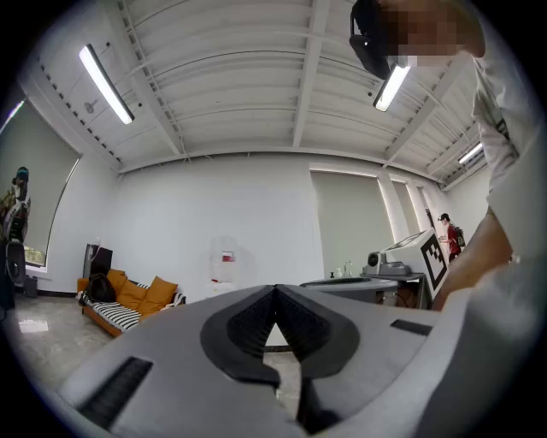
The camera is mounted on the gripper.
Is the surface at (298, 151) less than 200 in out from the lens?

Yes

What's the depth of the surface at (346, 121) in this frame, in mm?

About 1585 mm

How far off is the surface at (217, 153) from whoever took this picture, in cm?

About 195.1 cm

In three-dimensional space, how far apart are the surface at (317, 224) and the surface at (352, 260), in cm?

About 72.9 cm

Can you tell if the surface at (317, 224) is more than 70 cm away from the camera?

Yes

